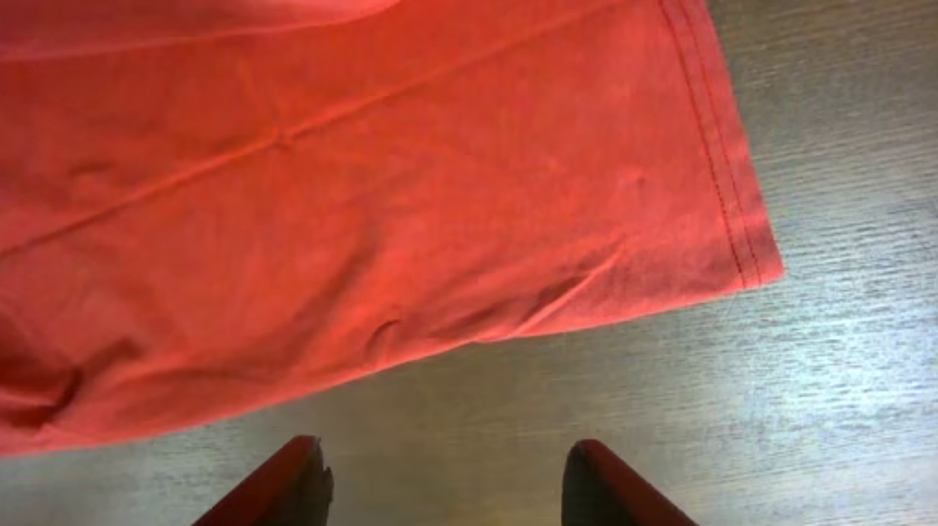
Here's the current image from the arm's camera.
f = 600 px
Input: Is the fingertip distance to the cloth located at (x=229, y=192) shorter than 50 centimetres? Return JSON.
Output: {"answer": true}
